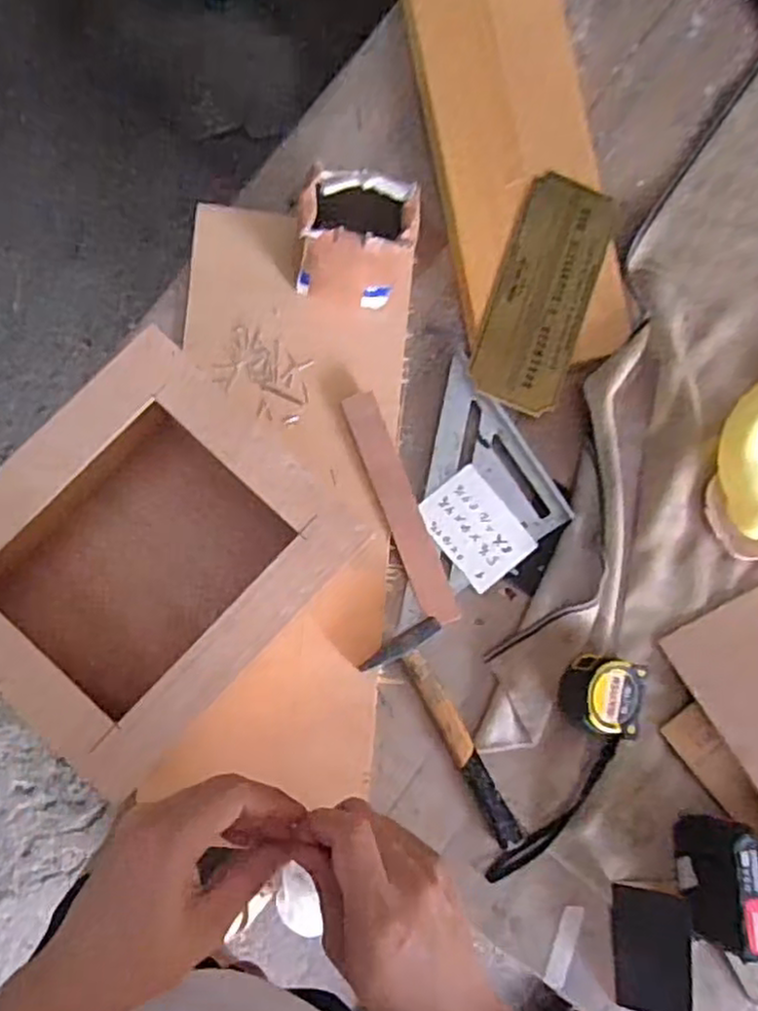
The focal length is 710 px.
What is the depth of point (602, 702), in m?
0.60
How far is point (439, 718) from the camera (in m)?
0.59
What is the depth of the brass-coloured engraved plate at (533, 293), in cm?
64.5
